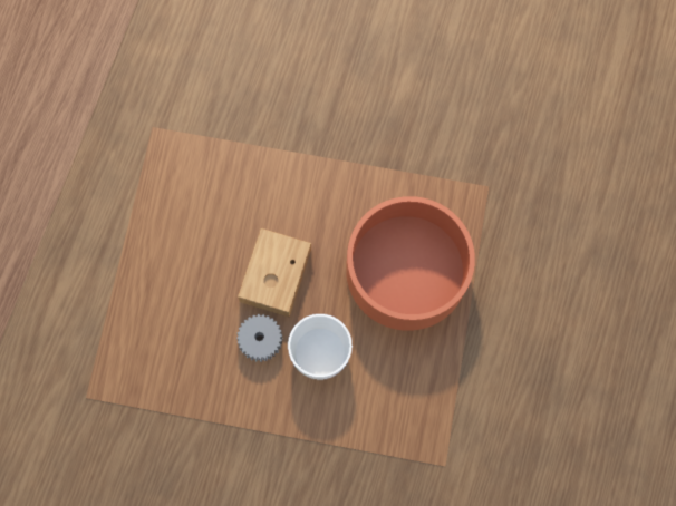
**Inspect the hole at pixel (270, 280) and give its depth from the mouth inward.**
~0.4 cm

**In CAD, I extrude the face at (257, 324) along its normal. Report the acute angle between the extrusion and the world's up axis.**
~0°

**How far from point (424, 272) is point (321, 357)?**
~13.1 cm

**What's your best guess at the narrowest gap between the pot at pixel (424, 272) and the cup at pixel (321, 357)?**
~2.9 cm

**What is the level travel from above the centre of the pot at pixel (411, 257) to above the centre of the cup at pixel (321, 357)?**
~11.8 cm

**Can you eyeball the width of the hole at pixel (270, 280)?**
~1.4 cm

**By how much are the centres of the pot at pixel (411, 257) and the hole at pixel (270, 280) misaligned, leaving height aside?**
~13.3 cm

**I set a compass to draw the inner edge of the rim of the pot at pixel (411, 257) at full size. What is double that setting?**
~10.9 cm

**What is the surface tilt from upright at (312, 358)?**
~90°

